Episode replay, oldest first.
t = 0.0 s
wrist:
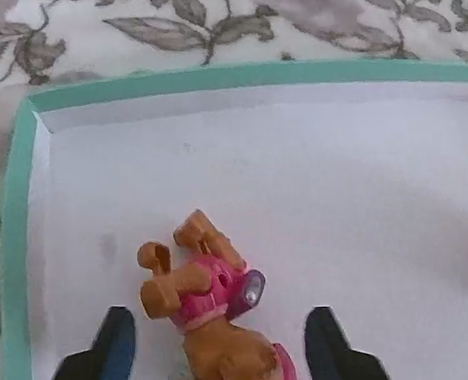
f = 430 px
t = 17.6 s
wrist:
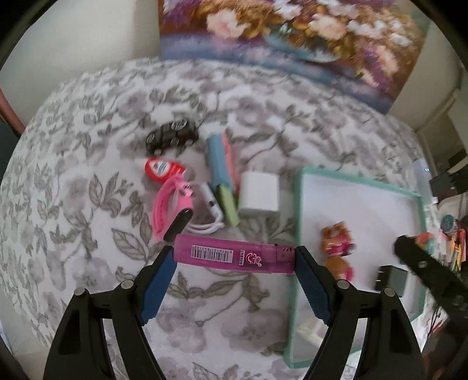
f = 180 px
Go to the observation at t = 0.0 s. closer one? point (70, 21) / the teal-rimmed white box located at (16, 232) The teal-rimmed white box located at (16, 232) is closest.
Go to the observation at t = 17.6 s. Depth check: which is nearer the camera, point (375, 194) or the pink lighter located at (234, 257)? Going with the pink lighter located at (234, 257).
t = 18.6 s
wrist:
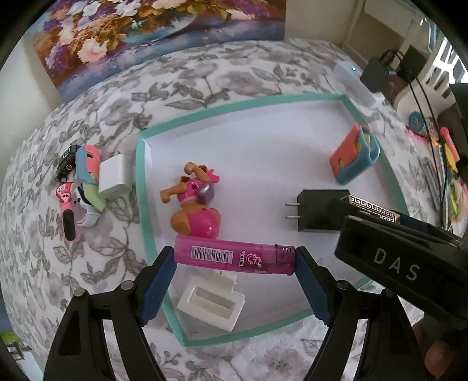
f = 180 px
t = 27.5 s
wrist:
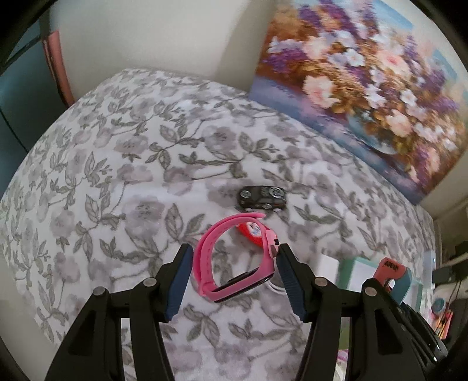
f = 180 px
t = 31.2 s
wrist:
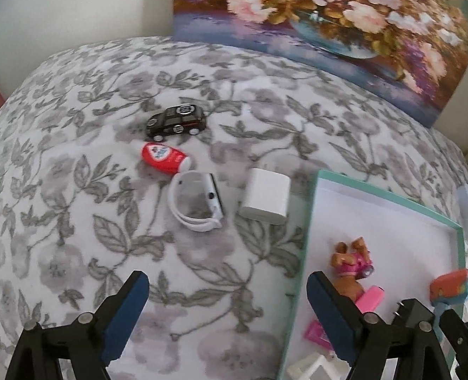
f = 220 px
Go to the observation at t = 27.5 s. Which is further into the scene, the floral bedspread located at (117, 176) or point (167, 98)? Farther: point (167, 98)
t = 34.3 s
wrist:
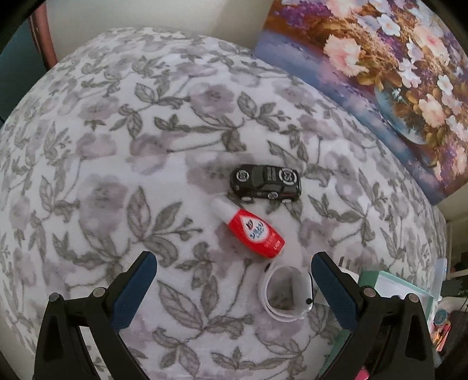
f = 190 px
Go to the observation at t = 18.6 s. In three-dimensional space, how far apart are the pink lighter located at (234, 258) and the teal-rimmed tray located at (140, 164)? That's roughly 14.2 cm.
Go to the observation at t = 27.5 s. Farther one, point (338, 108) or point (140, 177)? Point (338, 108) is the more distant one.
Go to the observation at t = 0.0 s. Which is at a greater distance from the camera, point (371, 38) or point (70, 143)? I'd go with point (371, 38).
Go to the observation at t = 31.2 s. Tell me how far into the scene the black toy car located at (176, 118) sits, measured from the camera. It's roughly 23.1 cm from the lens.
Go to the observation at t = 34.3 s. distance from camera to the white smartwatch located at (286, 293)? Its depth is about 15.7 cm.
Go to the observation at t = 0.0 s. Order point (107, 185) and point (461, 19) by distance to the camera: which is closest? Point (107, 185) is closer.
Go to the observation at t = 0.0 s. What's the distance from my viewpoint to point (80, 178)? It's about 18.1 cm away.
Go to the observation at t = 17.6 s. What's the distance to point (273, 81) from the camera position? 28.9 cm or so.
